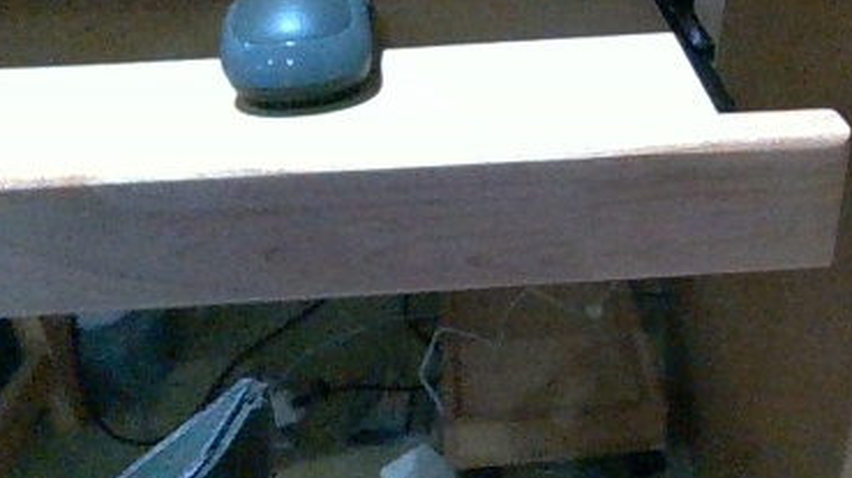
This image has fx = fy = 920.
What direction, left or right, puts the gripper in line with the mouse?
(A) left
(B) right
Answer: (A) left
